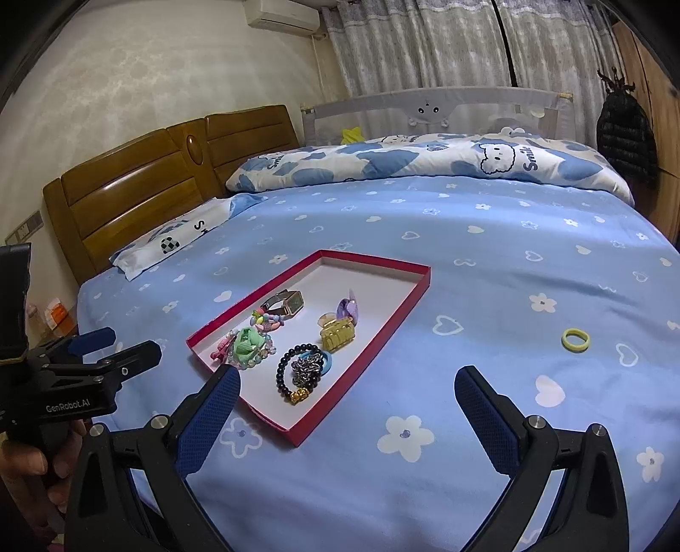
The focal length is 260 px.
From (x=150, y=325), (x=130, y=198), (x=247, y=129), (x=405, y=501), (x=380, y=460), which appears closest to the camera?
(x=405, y=501)

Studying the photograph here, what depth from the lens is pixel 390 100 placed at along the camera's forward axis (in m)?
1.324

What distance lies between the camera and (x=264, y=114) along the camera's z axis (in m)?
1.447

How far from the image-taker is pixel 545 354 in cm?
21.1

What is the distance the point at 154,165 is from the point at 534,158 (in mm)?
1706

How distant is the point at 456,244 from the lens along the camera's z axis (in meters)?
0.446

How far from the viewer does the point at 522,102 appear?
3.056 ft

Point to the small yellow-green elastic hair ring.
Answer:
(575, 339)

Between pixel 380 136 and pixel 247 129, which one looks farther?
pixel 380 136

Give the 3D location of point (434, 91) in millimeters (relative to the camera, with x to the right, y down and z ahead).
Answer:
(527, -1193, 1162)

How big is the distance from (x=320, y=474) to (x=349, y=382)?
0.301 ft

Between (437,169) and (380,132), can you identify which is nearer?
(437,169)

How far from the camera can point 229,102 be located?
125.0 cm

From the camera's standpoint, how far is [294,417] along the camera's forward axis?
0.216 metres

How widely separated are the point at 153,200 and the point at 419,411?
1.395 meters

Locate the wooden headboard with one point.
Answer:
[127, 187]

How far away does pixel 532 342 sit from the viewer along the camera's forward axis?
0.231m

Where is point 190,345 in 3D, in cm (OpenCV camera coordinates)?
(-20.8, 7.3, 30.0)

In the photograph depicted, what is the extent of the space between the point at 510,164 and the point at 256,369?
1047 millimetres
